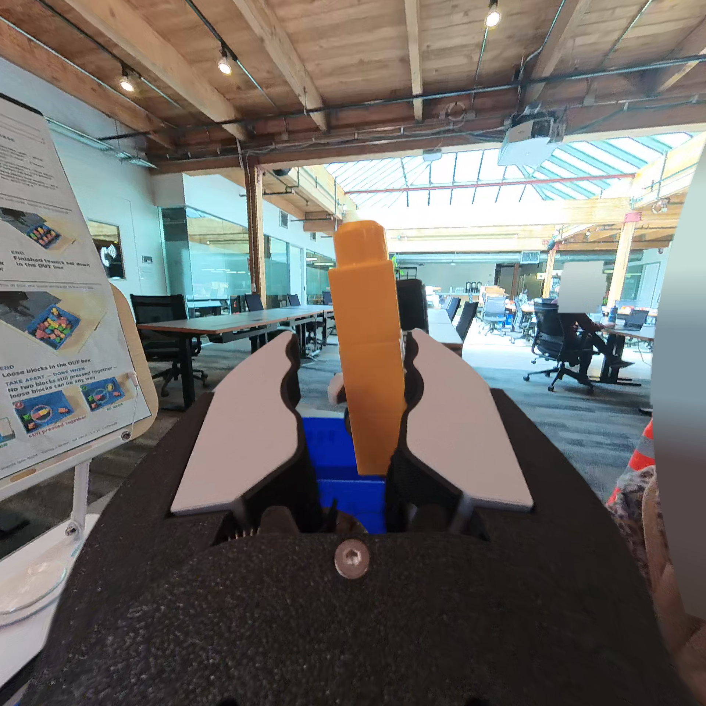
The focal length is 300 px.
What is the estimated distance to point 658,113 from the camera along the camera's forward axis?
3161 mm

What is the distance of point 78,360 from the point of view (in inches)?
14.58

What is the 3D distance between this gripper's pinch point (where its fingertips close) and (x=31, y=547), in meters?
0.575

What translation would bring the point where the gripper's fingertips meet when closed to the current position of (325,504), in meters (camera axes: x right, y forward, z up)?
(-0.037, 0.254, -0.213)

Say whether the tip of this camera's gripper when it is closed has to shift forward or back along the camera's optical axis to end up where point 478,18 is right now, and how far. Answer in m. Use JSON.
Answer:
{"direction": "forward", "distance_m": 2.480}

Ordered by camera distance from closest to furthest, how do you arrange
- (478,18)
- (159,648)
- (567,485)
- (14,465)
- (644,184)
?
(159,648)
(567,485)
(14,465)
(478,18)
(644,184)

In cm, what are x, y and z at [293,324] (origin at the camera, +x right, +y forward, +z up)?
(-73.7, 367.5, 35.4)

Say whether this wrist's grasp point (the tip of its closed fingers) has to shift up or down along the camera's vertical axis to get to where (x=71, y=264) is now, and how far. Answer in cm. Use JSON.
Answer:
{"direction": "up", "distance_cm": 10.6}

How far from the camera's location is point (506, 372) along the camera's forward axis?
12.914 feet

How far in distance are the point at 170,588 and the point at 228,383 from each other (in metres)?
0.057

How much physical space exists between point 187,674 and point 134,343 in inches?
20.25

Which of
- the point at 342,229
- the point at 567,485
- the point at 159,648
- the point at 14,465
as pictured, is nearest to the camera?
the point at 159,648

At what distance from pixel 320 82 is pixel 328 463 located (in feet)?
14.556

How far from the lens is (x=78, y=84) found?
3.321 metres

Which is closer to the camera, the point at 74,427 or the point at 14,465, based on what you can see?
the point at 14,465

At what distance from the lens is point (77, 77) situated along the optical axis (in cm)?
330.0

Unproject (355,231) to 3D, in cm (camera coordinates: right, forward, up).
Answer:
(0.1, 13.8, 5.6)

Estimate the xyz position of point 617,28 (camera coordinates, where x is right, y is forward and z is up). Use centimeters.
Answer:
(239.7, 268.0, 293.6)

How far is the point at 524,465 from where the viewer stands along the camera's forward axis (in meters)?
0.069

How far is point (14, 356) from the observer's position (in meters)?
0.315

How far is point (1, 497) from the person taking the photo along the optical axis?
28.1 centimetres

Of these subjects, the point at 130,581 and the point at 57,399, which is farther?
the point at 57,399

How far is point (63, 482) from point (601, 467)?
3144 millimetres

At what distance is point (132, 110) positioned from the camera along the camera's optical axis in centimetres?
391.4

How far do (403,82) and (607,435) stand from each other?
415.6cm

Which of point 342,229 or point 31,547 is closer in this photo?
point 342,229

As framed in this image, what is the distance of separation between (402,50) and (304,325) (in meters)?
3.352
